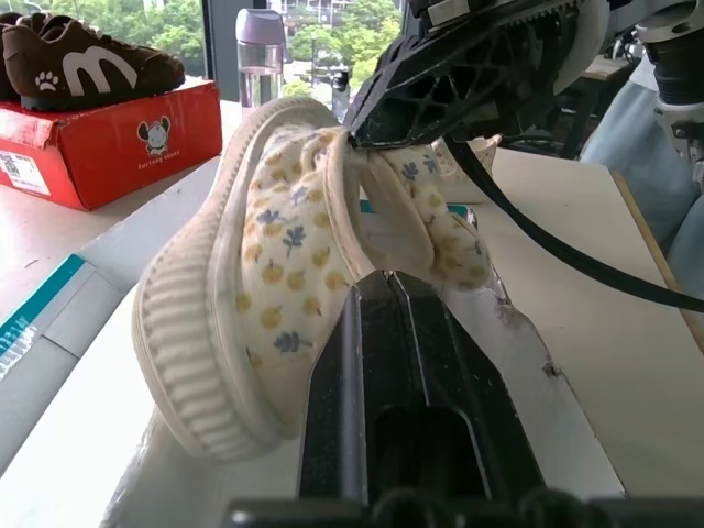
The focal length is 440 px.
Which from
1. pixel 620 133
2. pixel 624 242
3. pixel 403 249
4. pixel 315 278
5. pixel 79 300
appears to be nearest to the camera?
pixel 315 278

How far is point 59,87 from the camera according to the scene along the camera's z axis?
35.3 centimetres

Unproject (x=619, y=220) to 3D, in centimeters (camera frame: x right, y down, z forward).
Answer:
(29.0, -4.8, 46.8)

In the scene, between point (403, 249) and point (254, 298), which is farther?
point (403, 249)

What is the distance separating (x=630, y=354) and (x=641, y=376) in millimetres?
20

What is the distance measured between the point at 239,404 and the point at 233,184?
0.067 metres

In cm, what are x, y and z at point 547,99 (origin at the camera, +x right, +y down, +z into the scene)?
(7.8, -6.7, 17.4)

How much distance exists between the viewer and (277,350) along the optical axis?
0.100 metres

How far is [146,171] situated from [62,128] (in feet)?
0.309

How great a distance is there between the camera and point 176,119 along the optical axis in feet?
1.479

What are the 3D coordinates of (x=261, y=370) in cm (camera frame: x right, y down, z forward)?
(-2.1, 2.4, 9.9)

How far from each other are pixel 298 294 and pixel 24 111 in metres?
0.387

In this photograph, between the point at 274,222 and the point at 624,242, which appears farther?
the point at 624,242

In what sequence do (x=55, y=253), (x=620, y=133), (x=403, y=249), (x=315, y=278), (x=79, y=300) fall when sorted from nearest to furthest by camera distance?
(x=315, y=278) < (x=403, y=249) < (x=79, y=300) < (x=55, y=253) < (x=620, y=133)

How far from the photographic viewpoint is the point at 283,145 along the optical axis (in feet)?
0.453

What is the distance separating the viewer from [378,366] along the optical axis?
2.53 inches

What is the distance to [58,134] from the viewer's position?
349 millimetres

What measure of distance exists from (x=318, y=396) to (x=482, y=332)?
0.383ft

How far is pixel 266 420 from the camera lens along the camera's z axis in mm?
99

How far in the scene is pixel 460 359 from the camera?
0.216 ft

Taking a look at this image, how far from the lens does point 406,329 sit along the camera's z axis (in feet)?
0.232

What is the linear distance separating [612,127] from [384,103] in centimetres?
80.8
